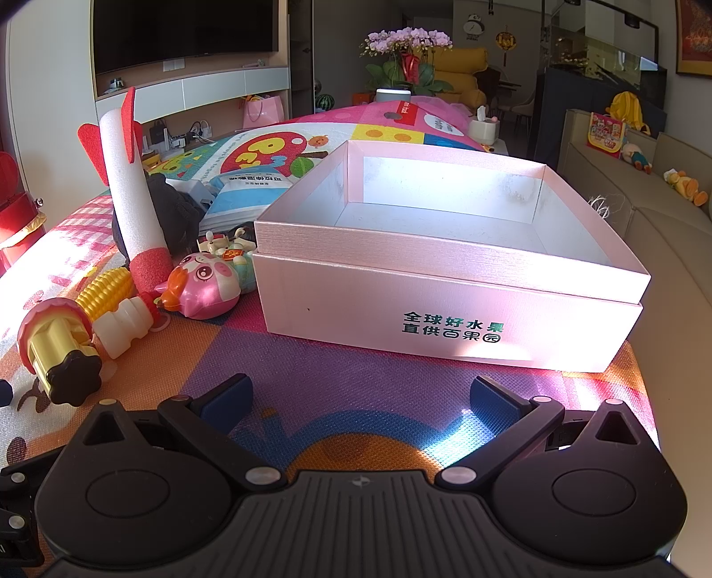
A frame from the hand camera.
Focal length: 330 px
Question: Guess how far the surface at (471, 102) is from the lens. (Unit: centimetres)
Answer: approximately 176.2 cm

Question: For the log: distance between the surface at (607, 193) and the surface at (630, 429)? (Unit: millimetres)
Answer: approximately 1380 mm

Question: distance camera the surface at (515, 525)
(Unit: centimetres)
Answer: approximately 4.0 cm

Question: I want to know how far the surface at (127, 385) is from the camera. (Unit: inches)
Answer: approximately 5.8 in

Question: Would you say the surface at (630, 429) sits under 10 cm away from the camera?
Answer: yes

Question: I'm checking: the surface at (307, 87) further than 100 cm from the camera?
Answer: yes

